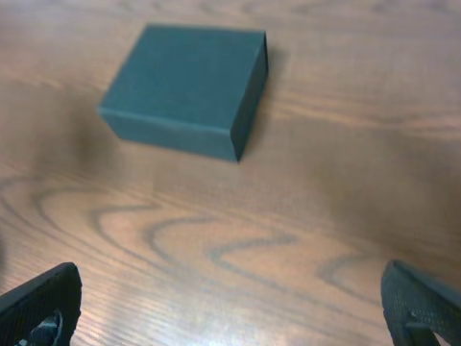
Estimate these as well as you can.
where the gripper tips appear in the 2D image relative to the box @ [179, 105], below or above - Below.
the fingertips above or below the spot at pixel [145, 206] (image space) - Below.
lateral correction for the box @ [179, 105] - Left.
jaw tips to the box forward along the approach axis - 34.0 cm.
